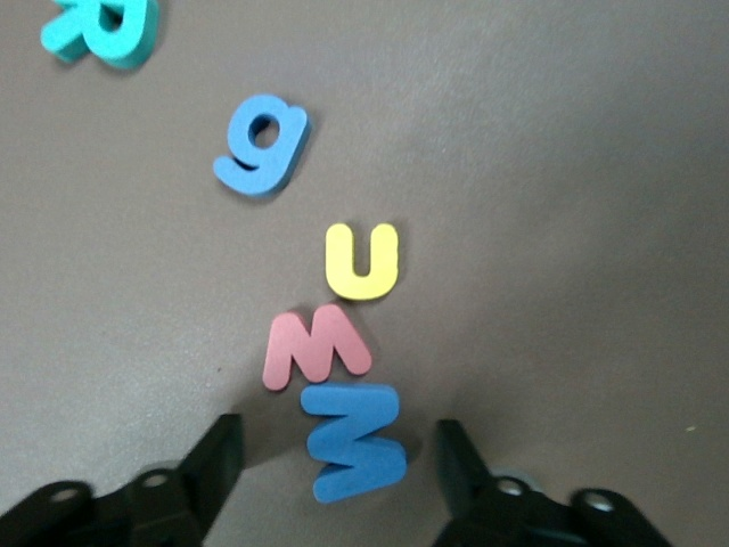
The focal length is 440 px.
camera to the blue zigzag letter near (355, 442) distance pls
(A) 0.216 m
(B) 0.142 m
(B)
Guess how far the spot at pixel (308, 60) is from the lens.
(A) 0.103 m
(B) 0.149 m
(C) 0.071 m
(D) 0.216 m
(B)
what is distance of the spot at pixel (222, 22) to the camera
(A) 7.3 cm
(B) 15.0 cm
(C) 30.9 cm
(B)
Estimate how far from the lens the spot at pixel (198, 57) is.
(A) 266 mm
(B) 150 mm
(B)
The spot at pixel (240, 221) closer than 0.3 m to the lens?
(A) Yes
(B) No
(A)
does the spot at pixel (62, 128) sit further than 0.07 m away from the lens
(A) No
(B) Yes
(B)
